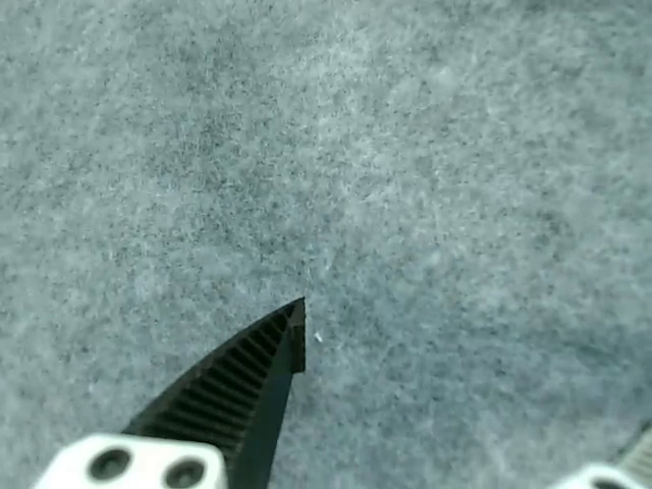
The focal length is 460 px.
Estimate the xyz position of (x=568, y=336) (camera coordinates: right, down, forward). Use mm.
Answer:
(57, 22, 109)

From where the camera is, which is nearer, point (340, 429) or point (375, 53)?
point (340, 429)

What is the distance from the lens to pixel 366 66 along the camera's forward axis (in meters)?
0.14

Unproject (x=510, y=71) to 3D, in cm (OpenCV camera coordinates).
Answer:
(5.0, -4.7, 12.6)

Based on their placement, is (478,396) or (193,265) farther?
(193,265)

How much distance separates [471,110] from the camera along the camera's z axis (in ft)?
0.41

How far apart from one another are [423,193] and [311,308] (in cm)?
4.4

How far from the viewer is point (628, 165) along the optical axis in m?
0.11

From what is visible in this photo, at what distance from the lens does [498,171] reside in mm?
121

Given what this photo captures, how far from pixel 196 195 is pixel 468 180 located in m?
0.08

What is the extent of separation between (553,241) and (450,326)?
0.03 m

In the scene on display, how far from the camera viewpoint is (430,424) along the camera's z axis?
113 millimetres

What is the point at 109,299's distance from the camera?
146mm

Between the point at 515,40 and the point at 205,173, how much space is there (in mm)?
98

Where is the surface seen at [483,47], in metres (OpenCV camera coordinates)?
(0.044, -0.055, 0.129)

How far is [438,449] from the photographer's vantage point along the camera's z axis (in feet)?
0.37

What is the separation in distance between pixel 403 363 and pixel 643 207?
0.07 m

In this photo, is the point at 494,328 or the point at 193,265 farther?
the point at 193,265

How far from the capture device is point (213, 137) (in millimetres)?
148

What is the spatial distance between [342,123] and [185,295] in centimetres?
7.0

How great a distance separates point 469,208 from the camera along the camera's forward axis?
121mm
